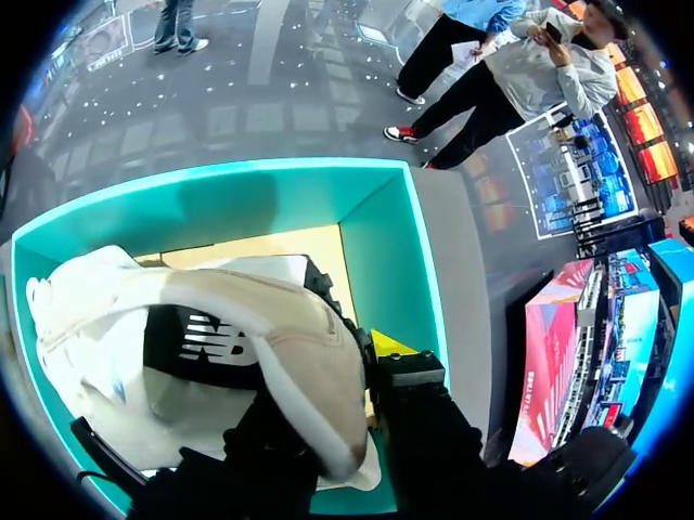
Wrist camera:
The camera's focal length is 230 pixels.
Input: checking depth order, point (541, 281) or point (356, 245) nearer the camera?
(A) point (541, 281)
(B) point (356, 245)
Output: B
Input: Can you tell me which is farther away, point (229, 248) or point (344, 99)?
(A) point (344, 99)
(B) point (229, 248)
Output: A
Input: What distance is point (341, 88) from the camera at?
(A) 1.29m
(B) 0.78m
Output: A
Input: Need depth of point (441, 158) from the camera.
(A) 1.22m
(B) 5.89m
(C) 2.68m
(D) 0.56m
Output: A
